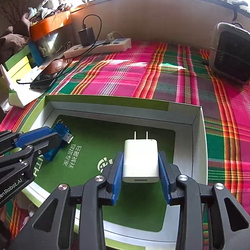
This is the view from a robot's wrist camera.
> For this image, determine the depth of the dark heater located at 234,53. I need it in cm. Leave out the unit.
16.6
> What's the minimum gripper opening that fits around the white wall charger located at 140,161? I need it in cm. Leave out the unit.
3.1
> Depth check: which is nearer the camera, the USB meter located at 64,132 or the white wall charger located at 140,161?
white wall charger
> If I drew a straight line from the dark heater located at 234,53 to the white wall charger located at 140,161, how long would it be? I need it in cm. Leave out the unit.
27.1
